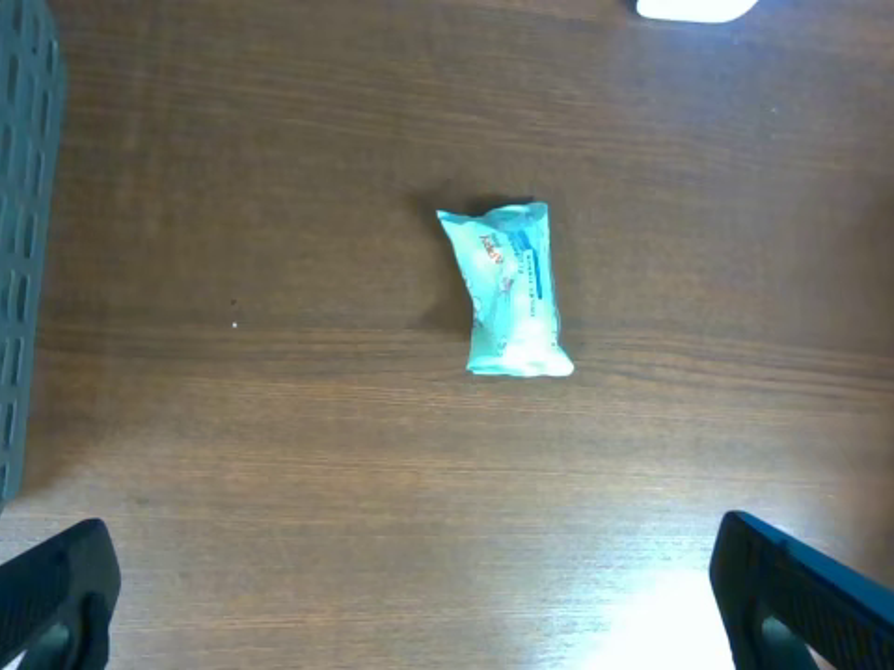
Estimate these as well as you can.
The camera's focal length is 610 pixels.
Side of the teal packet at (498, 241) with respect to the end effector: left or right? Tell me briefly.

Right, no doubt.

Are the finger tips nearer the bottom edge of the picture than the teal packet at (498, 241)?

Yes.

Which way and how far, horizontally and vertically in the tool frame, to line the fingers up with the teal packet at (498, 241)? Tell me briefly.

The gripper should go 0.051m to the right and 0.047m down.

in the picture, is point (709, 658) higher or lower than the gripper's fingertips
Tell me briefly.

Point (709, 658) is lower in the picture.

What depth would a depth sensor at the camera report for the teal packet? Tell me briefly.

About 0.399m.

